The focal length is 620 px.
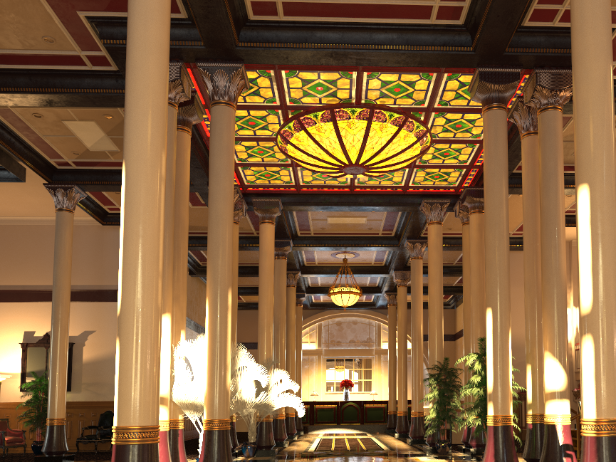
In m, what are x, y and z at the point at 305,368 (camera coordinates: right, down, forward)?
(-0.08, 6.62, 29.76)

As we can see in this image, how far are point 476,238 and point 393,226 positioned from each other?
175 inches

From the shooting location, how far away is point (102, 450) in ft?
53.2

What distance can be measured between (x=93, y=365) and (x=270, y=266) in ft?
19.8

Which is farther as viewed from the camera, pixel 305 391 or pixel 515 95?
pixel 305 391

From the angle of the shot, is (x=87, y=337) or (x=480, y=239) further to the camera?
(x=87, y=337)

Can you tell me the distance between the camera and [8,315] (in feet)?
57.0

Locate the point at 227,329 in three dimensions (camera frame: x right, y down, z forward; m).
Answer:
(-1.10, 1.35, 8.61)

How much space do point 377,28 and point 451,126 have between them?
10.9 feet

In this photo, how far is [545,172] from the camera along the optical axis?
355 inches

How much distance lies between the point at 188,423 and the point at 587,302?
1903 centimetres

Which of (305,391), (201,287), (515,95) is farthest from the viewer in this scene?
(305,391)

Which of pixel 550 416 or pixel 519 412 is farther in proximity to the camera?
pixel 519 412

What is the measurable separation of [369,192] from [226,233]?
22.1ft

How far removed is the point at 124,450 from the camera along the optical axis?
16.0 feet

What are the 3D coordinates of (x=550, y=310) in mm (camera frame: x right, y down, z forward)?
(3426, 1083, 8439)

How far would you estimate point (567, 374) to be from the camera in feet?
26.8

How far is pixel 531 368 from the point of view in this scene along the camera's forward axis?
9032 mm

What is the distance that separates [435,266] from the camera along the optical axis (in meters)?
14.4

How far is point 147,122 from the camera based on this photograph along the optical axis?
565 cm

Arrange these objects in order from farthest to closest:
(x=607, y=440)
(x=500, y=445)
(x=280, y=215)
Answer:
(x=280, y=215), (x=500, y=445), (x=607, y=440)

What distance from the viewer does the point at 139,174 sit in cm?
551

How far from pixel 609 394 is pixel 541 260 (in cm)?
418
